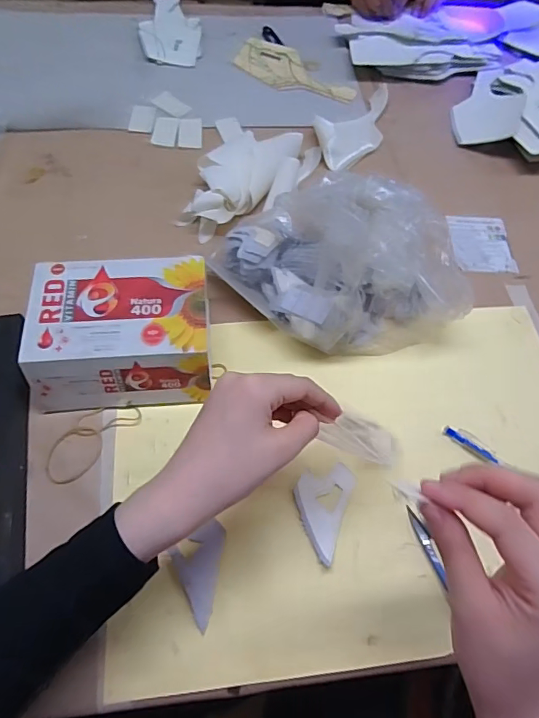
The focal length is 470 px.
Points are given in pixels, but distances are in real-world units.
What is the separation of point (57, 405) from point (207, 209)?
260 millimetres

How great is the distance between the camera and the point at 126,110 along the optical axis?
2.095 ft

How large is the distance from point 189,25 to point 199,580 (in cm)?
79.5

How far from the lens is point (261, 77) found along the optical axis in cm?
70.2

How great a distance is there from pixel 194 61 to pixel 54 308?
1.641ft

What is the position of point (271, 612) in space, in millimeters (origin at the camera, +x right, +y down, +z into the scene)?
(1, 199, 372)

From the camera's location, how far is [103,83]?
659mm

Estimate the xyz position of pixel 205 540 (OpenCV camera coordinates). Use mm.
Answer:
(-53, 148, 388)

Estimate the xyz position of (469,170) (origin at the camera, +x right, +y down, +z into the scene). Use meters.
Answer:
(0.266, -0.250, 0.630)

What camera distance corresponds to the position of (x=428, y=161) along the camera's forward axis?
2.082ft

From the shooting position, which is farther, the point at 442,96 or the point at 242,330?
the point at 442,96

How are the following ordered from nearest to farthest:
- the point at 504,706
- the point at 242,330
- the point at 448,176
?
the point at 504,706, the point at 242,330, the point at 448,176

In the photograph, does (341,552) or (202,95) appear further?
(202,95)

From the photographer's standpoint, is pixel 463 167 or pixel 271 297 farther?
pixel 463 167

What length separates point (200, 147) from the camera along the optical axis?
62.2cm

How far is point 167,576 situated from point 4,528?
5.13 inches

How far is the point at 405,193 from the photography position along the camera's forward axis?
0.437 m

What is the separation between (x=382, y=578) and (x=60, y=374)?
0.316 metres

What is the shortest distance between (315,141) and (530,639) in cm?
59.1

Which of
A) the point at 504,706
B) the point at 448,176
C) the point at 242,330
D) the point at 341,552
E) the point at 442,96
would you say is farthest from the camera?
the point at 442,96

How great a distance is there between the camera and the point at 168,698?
0.339m

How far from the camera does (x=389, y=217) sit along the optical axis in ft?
1.392

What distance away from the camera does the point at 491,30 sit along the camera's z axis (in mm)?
788
